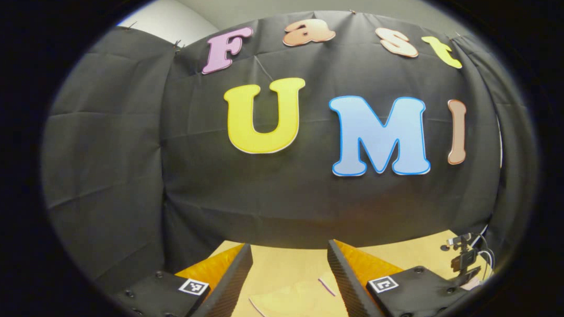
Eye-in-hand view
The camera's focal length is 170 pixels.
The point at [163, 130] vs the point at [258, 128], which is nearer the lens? the point at [258, 128]
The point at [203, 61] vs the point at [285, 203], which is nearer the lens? the point at [285, 203]
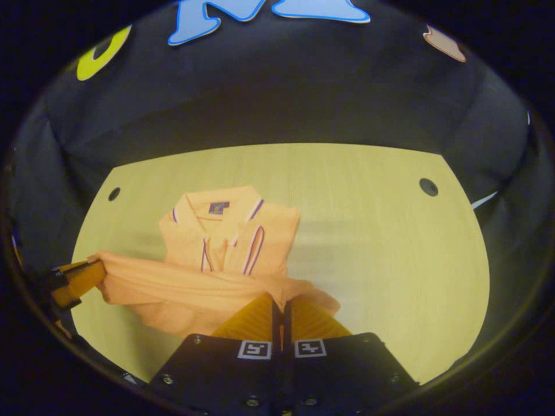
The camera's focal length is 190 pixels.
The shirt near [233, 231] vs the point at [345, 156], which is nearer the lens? the shirt near [233, 231]
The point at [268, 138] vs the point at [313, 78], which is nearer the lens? the point at [313, 78]
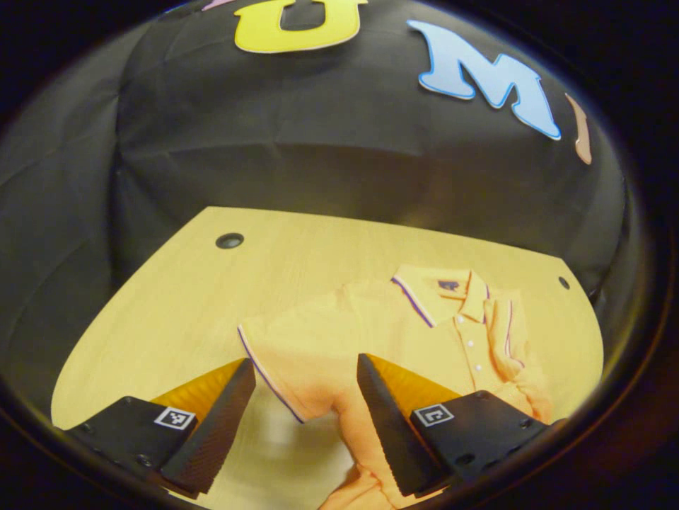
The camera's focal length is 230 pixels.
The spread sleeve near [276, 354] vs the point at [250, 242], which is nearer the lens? the spread sleeve near [276, 354]
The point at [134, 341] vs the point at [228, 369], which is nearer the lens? the point at [228, 369]
